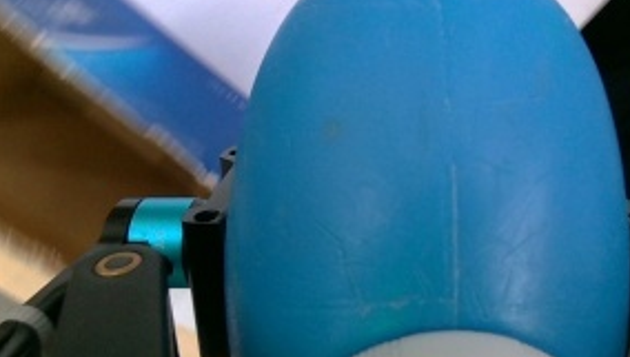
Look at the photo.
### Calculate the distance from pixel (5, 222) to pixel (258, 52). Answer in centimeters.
21

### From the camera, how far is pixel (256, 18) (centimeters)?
37

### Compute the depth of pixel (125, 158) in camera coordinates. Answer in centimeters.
38

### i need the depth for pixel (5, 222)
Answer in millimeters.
259

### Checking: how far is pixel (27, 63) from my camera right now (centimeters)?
36

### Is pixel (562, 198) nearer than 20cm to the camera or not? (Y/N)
Y

